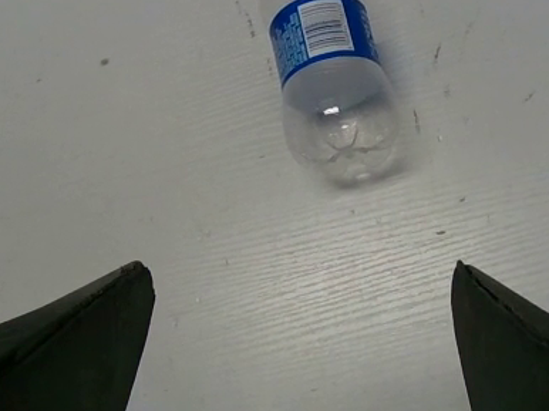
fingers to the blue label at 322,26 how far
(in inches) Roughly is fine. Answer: 7
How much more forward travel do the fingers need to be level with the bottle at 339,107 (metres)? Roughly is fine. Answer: 0.16
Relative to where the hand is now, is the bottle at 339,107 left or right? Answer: right
